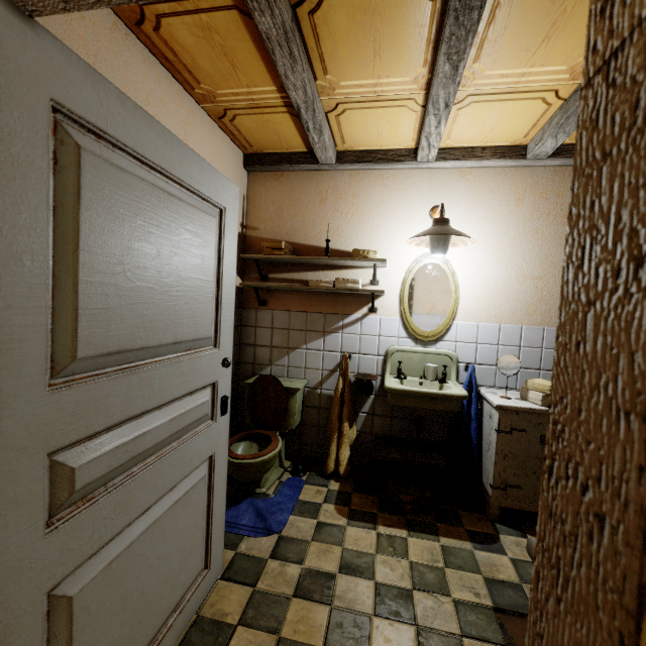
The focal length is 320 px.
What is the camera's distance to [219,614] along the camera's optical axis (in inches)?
62.3

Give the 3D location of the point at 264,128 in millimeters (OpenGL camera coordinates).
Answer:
(-467, 1564, -2600)

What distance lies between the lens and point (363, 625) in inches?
61.8

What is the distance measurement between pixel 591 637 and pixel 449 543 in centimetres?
214

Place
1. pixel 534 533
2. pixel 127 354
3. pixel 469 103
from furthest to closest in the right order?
pixel 534 533 > pixel 469 103 > pixel 127 354

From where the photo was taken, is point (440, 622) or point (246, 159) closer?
point (440, 622)

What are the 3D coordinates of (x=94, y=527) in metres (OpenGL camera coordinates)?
(-0.67, -0.60, -0.95)

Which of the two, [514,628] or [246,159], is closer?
[514,628]

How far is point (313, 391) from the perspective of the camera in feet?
10.3

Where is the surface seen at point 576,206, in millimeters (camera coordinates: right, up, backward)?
(390, 179, -497)

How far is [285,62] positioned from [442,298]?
81.0 inches

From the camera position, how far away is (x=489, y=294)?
2809 millimetres

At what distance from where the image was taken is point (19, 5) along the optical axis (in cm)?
67

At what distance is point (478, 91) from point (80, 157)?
2.23 metres

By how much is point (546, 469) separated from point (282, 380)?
2.69 meters

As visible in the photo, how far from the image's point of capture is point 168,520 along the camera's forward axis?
1.29 meters

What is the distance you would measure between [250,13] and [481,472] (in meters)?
3.32

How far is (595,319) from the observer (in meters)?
0.43

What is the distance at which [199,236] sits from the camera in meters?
1.37

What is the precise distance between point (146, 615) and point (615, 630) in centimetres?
150

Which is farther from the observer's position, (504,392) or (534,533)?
(504,392)

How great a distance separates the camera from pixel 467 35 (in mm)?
1485

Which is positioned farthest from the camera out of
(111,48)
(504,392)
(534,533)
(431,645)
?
(504,392)
